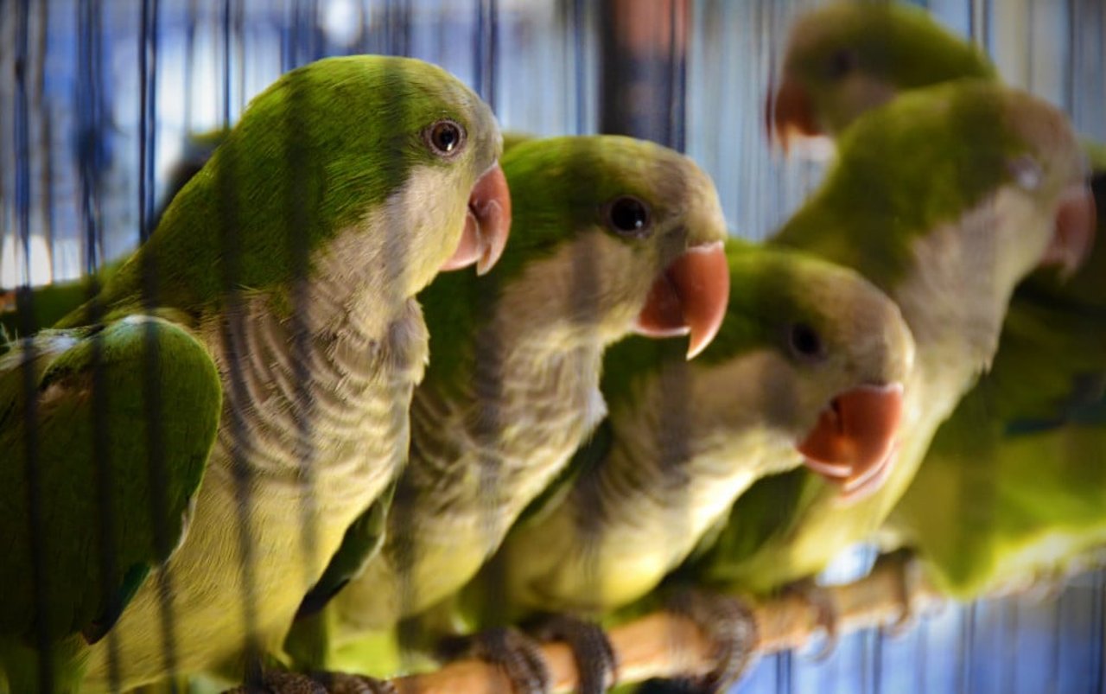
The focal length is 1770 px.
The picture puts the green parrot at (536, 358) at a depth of 35.4 cm.
